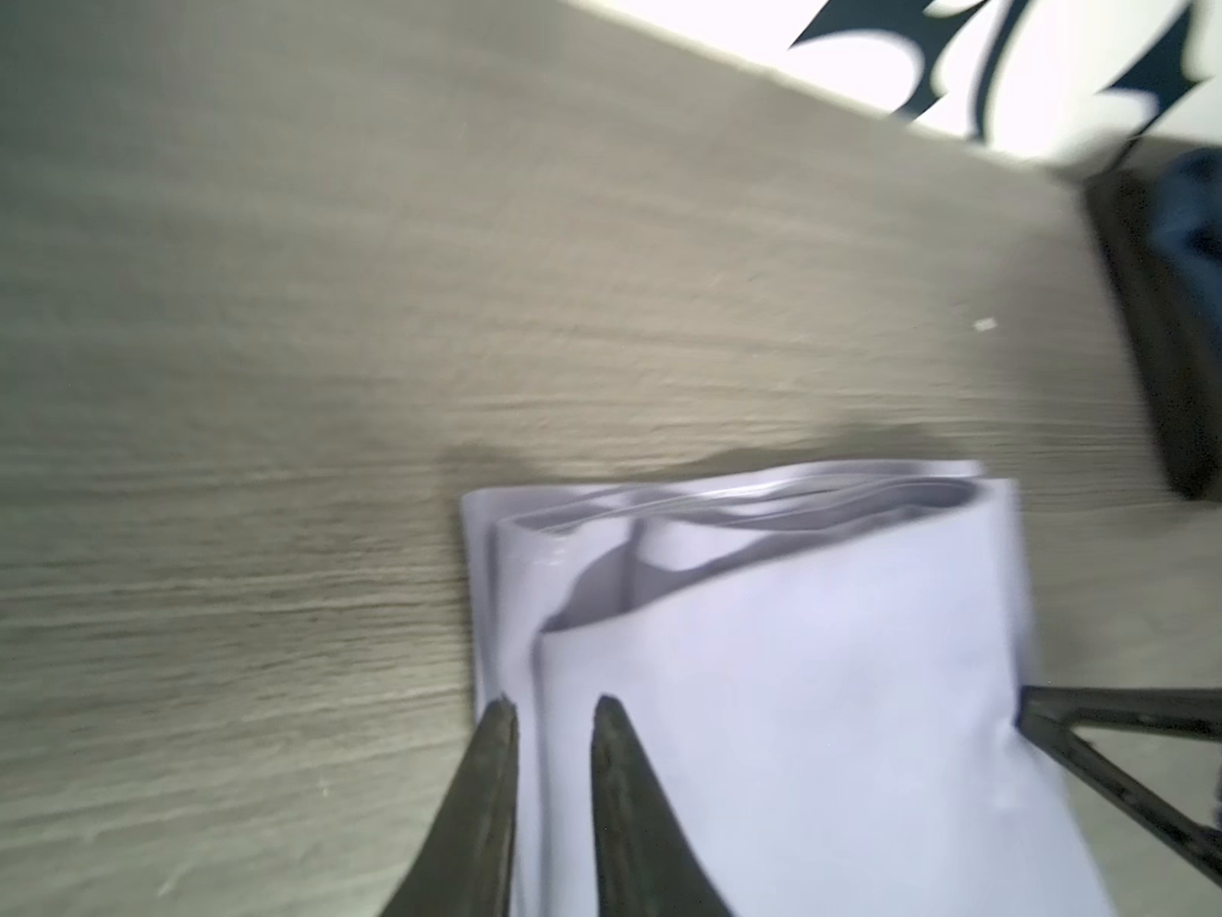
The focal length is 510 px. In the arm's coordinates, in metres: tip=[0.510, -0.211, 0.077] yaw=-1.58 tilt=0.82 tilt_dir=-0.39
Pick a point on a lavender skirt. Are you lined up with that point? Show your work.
Lavender skirt: at (790, 675)
Where the gripper would land, going straight down: (472, 689)
Error right in the picture ≈ 0.099 m
Error up in the picture ≈ 0.000 m
Picture right, in the arm's axes = (cos(yaw), sin(yaw)) = (cos(-1.58), sin(-1.58)) = (-0.009, -1.000)
Picture up, in the arm's axes = (-sin(yaw), cos(yaw)) = (1.000, -0.009)
Move = error right · picture right + error up · picture up = 0.099 · (-0.009, -1.000) + 0.000 · (1.000, -0.009) = (-0.001, -0.099) m
New position = tip + move = (0.510, -0.211) + (-0.001, -0.099) = (0.509, -0.310) m
Length of the move = √((-0.001)² + (-0.099)²) = 0.099 m
Lined up (within 0.02 m)? 0.099 ≥ 0.02, so no
